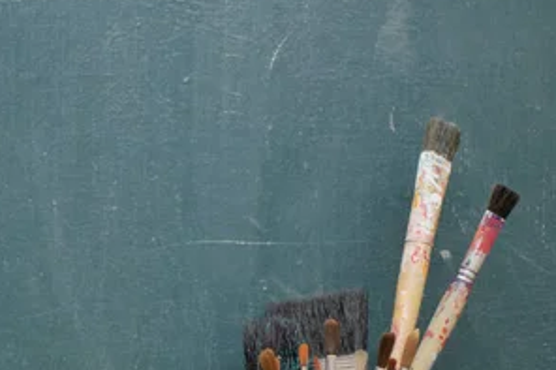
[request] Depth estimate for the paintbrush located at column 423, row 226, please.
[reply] 1.28 metres
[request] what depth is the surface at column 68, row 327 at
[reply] 1.35 metres
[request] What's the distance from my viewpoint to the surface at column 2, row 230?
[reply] 1.35 metres
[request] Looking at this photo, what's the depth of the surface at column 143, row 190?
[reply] 1.35 metres
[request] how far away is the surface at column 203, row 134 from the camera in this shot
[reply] 1.35 metres
